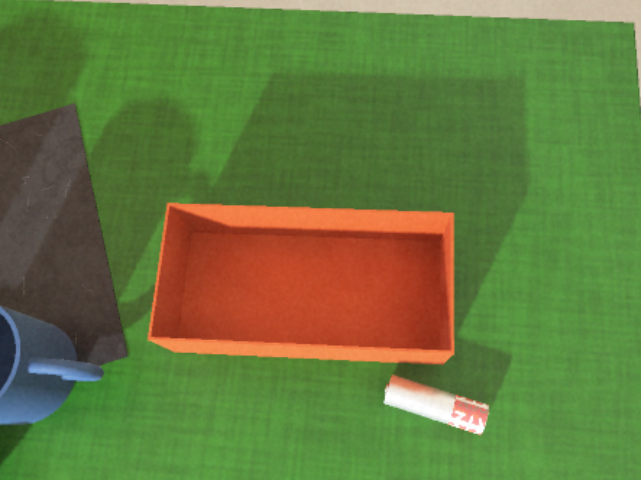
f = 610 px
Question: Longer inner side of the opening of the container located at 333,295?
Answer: 19.6 centimeters.

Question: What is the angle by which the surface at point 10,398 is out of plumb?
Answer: 1 deg.

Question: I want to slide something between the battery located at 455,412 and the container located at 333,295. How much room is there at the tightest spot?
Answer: 1.0 centimeters.

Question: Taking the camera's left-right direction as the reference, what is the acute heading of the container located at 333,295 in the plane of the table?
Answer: 3 deg.

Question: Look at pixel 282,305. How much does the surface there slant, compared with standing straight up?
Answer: 90 deg.

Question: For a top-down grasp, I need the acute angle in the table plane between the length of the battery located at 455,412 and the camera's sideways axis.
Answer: 18 deg.

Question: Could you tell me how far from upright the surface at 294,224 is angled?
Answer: 0 deg.

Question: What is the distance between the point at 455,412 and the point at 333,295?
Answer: 12.2 centimeters.

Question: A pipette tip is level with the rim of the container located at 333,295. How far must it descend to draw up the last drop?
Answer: 5.9 centimeters.

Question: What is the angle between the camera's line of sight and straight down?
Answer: 18 deg.

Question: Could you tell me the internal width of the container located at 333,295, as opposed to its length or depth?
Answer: 9.3 centimeters.

